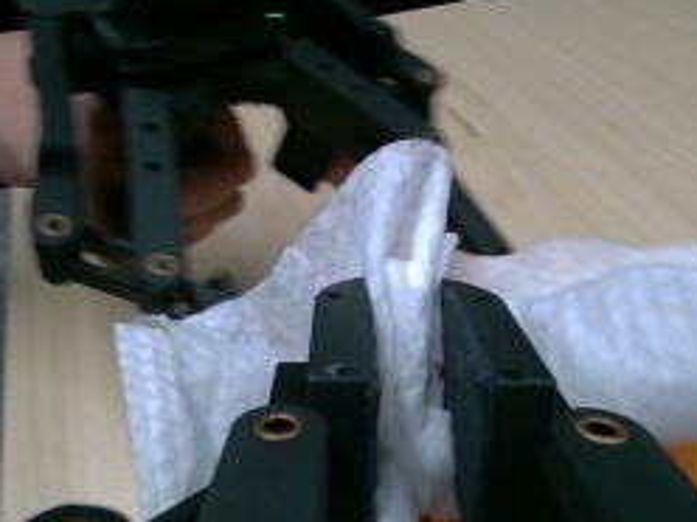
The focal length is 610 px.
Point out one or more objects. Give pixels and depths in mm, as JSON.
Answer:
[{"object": "white tissue", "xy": [591, 332], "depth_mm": 108}]

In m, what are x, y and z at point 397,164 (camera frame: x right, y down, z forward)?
(0.011, -0.021, 0.135)

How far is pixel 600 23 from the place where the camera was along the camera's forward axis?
490 millimetres

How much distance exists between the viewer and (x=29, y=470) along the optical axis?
8.36 inches

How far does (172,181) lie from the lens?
0.447 ft

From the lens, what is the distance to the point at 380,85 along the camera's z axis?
7.02 inches

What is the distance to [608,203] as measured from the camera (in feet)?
1.030

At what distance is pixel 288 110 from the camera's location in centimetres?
17.1

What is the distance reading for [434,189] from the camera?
135mm

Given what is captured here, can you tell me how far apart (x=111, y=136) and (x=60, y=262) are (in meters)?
0.047

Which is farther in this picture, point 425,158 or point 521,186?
point 521,186

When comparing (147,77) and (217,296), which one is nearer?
(217,296)

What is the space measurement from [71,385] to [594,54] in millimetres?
406

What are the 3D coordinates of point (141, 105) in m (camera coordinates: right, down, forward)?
(-0.048, -0.036, 0.143)

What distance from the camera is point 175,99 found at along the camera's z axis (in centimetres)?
15.4

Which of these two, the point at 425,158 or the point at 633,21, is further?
the point at 633,21

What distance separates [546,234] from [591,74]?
0.186m

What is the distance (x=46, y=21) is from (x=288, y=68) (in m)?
0.058
